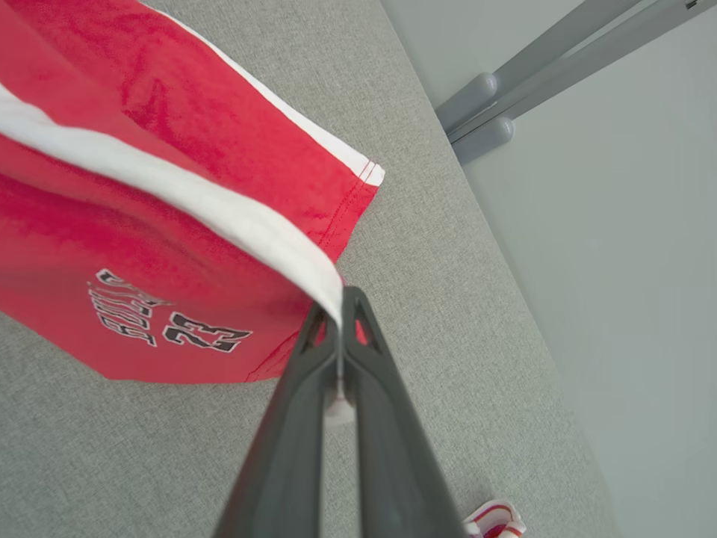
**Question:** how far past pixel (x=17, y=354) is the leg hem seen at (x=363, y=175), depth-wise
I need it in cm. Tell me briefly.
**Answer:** Roughly 9.7 centimetres farther from the camera.

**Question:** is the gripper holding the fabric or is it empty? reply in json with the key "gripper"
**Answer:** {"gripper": "holding the fabric"}

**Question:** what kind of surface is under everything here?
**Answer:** a speckled grey, carpet-like surface

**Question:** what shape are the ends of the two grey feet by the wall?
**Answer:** they have rounded ends.

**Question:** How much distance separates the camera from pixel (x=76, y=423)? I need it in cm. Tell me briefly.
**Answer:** Roughly 18.8 centimetres.

